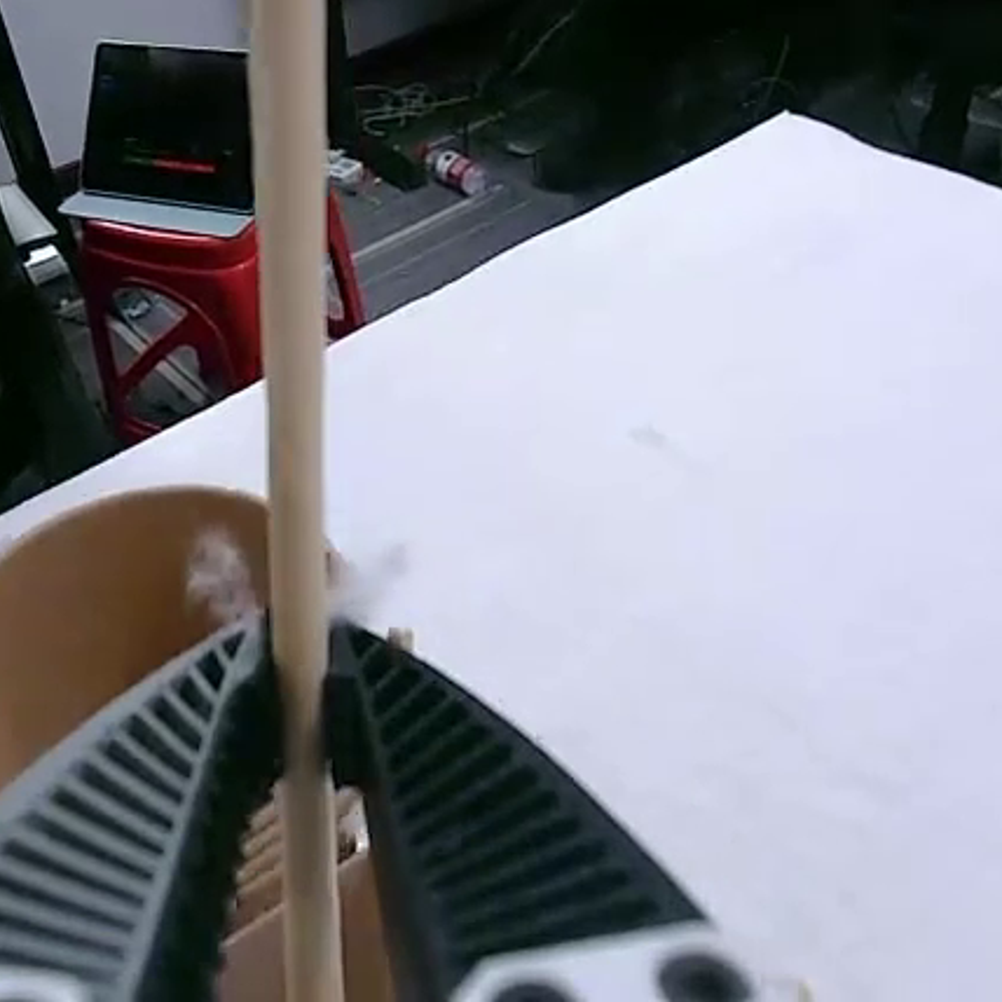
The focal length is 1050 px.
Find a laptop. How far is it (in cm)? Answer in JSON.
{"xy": [165, 165], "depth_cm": 128.2}
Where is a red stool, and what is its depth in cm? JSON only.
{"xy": [204, 275], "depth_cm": 125.4}
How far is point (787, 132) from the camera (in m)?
0.679
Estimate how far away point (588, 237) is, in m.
0.613
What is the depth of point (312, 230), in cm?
11.3
